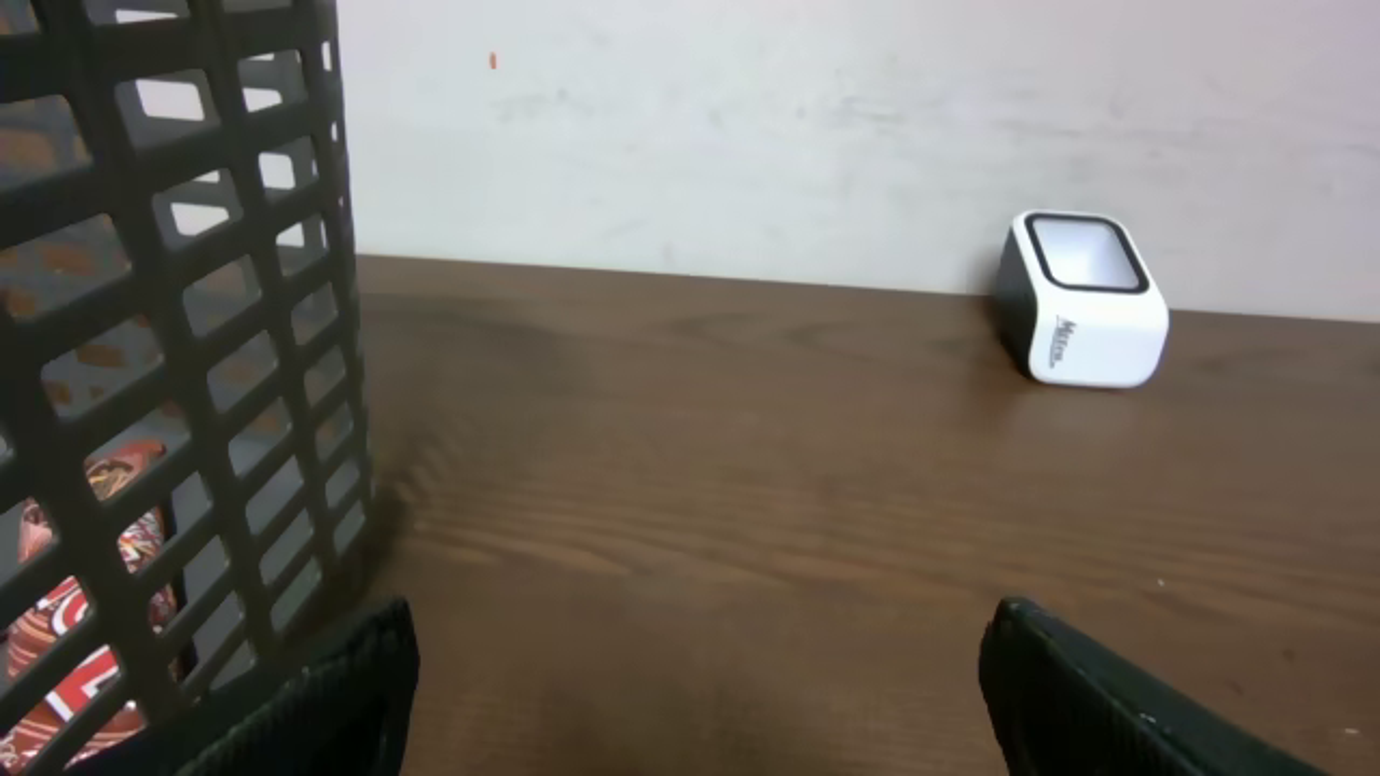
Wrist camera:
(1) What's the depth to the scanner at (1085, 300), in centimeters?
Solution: Roughly 45.6 cm from the viewpoint.
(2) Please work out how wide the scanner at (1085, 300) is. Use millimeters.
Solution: Looks like 119 mm.
